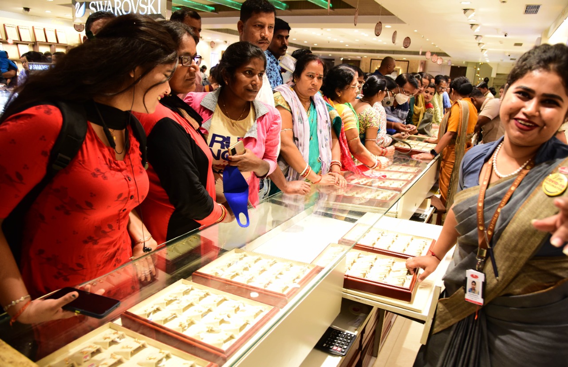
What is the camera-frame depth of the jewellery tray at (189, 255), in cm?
146.7
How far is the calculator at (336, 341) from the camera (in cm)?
176.0
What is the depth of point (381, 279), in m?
1.86
